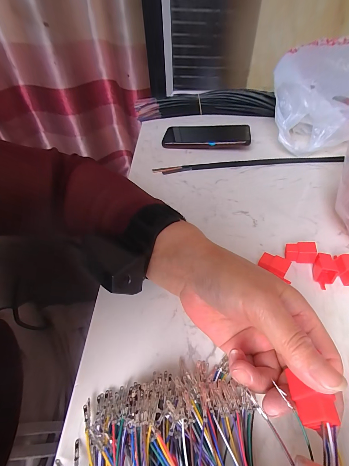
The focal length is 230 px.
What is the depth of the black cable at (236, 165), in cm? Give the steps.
Edges: (152, 171), (344, 157)
Physical span: about 32.6 cm
Apparent span = sqrt((344 - 152)^2 + (171 - 157)^2) = 193 px
Distance = focal length * physical span / apparent span = 230 * 32.6 / 193 = 38.8 cm
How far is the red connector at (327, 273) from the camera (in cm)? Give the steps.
Edges: (324, 253), (324, 289)
Physical span: about 3.8 cm
Apparent span = 289 - 253 = 36 px
Distance = focal length * physical span / apparent span = 230 * 3.8 / 36 = 24.3 cm
